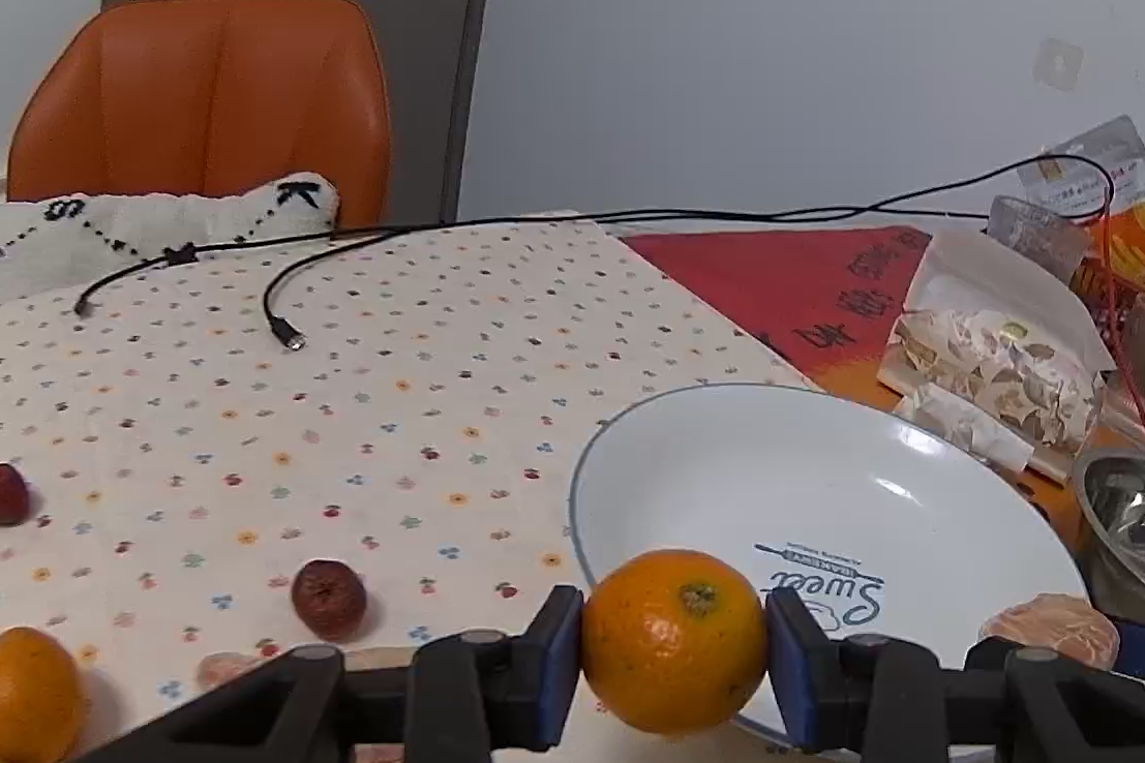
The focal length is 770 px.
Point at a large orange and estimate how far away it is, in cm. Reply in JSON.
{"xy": [671, 630], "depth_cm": 13.2}
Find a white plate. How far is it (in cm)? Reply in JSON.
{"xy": [820, 495], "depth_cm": 34.5}
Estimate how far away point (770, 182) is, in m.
1.086
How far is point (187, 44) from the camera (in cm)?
67.7
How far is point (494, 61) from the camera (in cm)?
158.8
